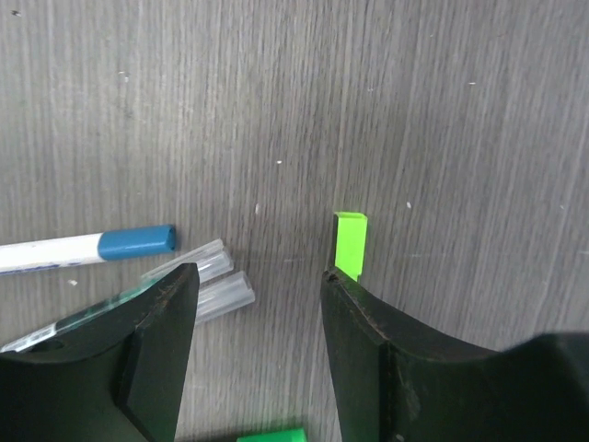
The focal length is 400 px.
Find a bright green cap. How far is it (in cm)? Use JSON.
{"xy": [351, 221], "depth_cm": 15.7}
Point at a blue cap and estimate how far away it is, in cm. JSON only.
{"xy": [143, 241], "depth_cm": 16.6}
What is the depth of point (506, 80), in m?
0.155
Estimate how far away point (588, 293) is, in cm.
17.3
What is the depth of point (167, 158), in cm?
16.7
